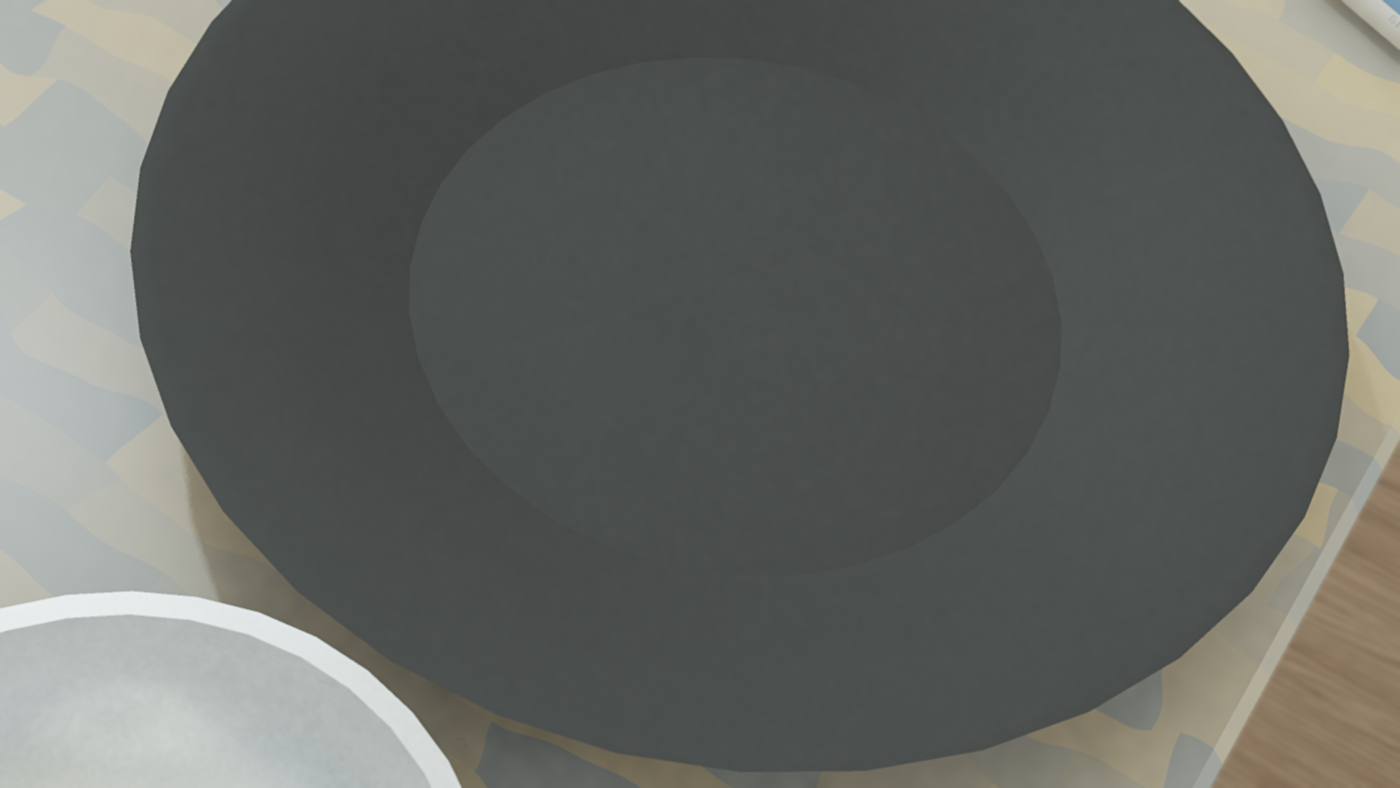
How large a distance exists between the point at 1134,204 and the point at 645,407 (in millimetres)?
81

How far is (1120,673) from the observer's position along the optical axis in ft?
0.883

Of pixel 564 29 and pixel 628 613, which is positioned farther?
pixel 564 29

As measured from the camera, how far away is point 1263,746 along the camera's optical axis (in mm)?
1121

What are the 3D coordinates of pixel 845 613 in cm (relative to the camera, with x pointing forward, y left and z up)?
(28.4, -1.9, -2.8)

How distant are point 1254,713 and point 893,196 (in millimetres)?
860

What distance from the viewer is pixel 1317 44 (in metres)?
0.367

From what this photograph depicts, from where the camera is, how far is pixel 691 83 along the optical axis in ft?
1.123

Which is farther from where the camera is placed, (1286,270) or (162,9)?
(162,9)

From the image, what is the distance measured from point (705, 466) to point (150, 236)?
8.0cm

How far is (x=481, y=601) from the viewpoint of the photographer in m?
0.273

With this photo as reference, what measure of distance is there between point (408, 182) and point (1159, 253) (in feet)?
0.361

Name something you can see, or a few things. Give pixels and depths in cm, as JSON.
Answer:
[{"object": "plate", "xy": [746, 352], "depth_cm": 31.3}]

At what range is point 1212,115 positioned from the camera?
33.0 centimetres

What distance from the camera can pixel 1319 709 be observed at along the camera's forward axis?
1.136m

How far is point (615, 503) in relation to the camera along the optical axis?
0.970 ft

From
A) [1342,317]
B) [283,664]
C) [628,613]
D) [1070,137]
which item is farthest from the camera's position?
[1070,137]

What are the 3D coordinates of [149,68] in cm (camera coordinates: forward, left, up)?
(33.9, 8.4, 5.0)
